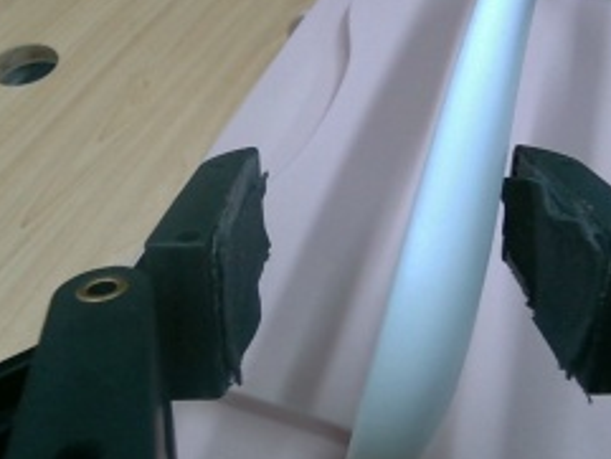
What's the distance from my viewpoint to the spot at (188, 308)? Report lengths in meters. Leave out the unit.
0.082
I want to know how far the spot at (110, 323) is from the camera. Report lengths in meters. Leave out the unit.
0.070
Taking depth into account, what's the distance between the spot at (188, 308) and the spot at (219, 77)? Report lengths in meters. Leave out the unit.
0.362
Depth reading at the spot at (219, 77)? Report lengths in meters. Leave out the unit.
0.418
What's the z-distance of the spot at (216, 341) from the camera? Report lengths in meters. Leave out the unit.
0.084
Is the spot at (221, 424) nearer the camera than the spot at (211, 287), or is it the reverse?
spot at (211, 287)
